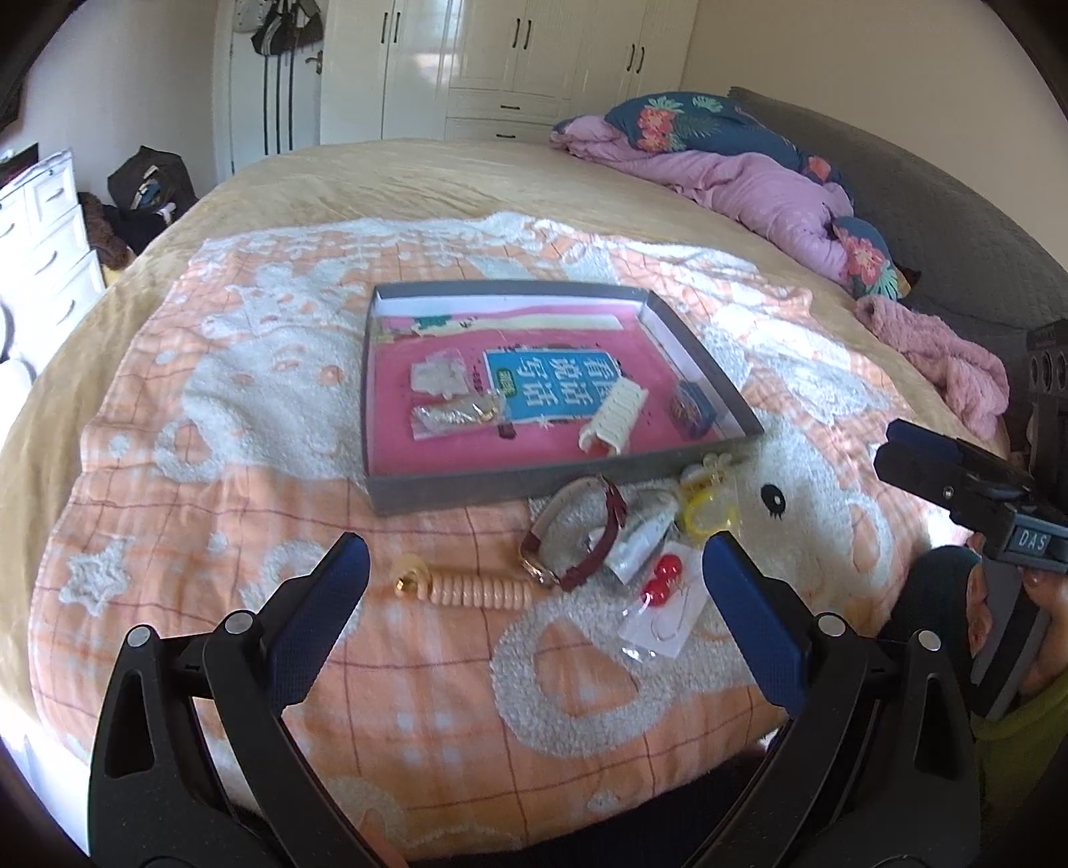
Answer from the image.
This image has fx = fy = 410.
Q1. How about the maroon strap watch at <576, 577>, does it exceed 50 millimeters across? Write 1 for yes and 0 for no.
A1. 1

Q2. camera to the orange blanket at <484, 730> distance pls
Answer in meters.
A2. 0.162

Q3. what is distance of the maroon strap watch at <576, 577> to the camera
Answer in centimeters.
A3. 20.8

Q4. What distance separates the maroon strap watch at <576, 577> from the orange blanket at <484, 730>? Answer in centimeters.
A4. 9.7

